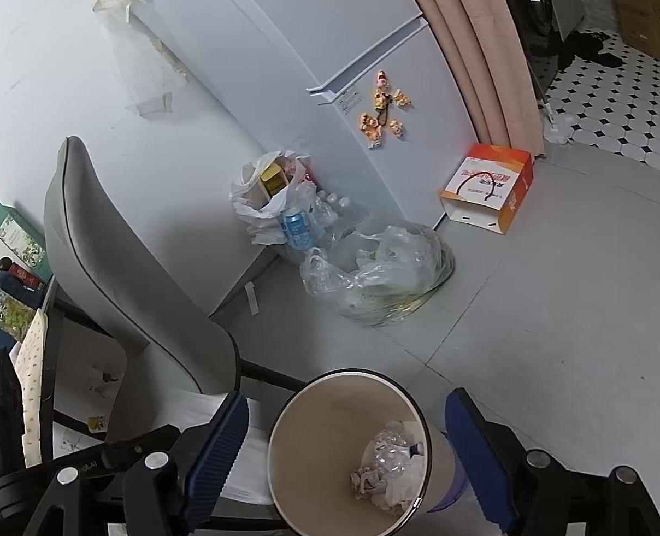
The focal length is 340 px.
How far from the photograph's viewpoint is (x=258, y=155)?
1168 mm

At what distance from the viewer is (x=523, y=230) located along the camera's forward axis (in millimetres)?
851

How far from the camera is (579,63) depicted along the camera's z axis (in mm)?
1124

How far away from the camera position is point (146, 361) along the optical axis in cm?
70.5

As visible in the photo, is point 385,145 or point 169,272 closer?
point 385,145

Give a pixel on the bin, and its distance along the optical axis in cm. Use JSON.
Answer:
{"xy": [311, 454], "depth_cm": 47.3}

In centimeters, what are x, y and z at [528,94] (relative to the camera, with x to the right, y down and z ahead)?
(55.8, -52.2, 75.1)

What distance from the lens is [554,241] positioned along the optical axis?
2.547 ft

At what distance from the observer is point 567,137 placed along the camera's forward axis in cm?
92.6

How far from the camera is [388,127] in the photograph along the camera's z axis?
76.5 cm

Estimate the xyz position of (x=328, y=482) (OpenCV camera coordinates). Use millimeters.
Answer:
(-5, 354, 475)

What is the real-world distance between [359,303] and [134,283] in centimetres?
57.2

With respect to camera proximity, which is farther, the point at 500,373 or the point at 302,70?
the point at 500,373

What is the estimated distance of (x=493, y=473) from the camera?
69 mm

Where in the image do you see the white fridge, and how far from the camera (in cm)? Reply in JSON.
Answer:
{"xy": [289, 29], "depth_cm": 54.0}

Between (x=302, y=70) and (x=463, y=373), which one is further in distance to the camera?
(x=463, y=373)

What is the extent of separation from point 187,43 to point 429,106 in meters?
0.689

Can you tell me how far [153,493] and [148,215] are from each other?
1141mm

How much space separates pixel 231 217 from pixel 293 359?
1.854ft
